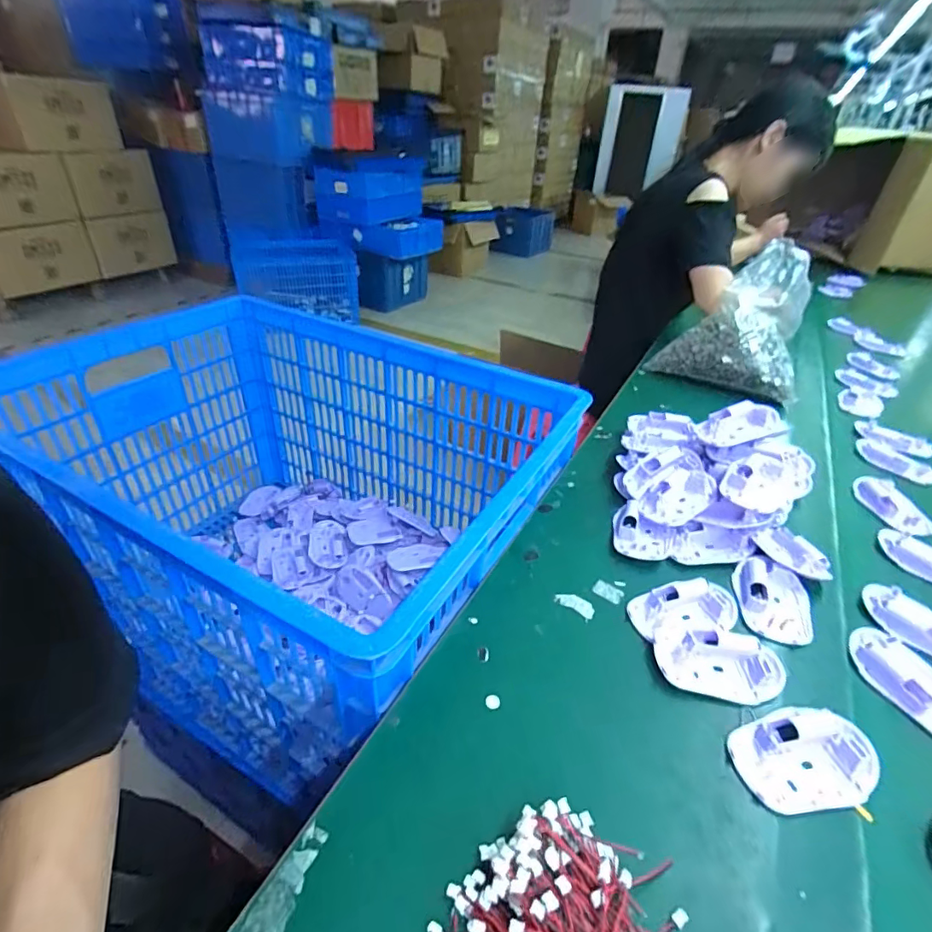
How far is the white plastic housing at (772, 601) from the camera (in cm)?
45.5
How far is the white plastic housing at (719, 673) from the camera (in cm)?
39.8
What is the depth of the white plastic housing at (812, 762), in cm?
34.1
